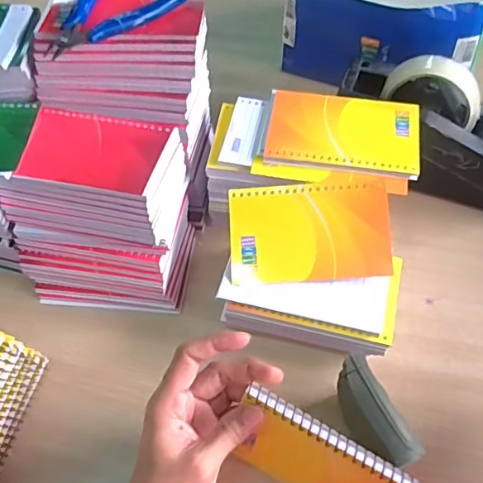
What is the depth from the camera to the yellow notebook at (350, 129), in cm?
43.9
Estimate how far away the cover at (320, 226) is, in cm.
41.0
